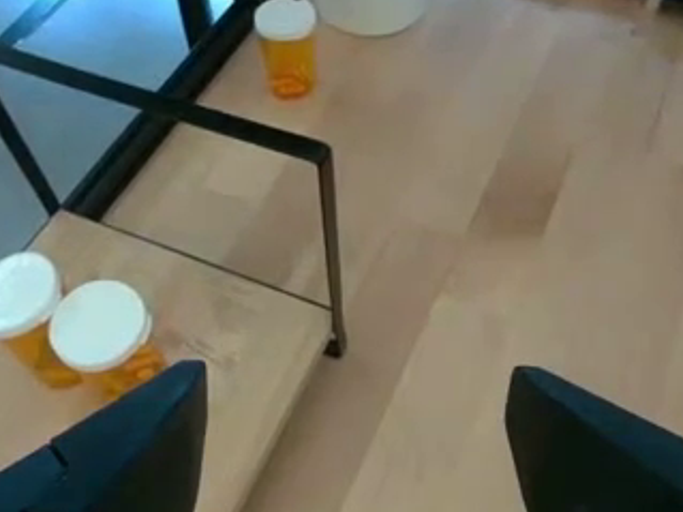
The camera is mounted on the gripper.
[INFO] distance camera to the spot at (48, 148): 164.9 cm
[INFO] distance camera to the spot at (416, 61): 58.6 cm
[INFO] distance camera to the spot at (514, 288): 45.4 cm
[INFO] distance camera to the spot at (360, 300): 45.0 cm
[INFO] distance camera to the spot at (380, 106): 55.6 cm
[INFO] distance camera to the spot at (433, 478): 38.2 cm
